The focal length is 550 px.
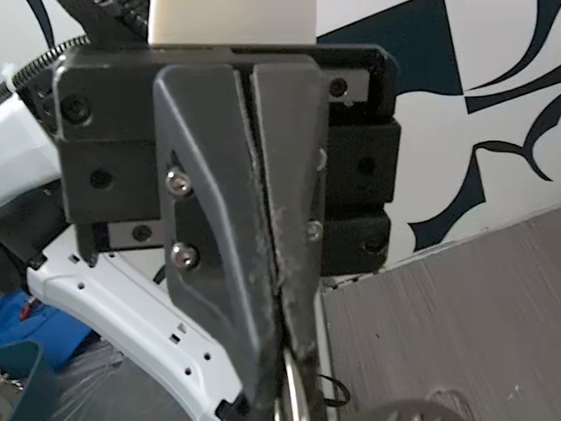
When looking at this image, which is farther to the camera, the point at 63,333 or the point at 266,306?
the point at 63,333

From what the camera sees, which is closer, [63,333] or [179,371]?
[179,371]

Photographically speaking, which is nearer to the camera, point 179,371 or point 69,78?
point 69,78

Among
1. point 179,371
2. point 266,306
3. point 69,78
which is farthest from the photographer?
point 179,371

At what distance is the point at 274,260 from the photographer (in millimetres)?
110

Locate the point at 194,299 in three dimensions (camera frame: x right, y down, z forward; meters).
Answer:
(-0.022, 0.021, 0.149)

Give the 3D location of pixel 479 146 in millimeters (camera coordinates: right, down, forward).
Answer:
(269, -83, 726)

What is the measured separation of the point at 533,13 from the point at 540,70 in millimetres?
72

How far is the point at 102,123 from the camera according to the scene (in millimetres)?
150

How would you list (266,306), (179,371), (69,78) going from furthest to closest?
(179,371)
(69,78)
(266,306)

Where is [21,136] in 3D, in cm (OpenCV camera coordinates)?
(-17.8, -5.0, 39.8)

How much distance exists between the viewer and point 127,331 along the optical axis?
455mm

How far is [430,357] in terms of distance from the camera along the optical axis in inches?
23.80

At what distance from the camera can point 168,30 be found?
0.521 ft

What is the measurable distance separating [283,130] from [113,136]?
0.050 meters

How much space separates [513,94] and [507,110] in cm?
2.2

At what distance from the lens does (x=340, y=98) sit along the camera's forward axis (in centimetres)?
17.0

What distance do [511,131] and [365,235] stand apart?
617mm

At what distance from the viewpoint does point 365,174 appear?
175 millimetres

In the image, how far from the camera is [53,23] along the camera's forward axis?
623 mm

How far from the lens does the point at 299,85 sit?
14.2 cm

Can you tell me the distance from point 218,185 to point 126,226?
68 millimetres

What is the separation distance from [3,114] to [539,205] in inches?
26.94
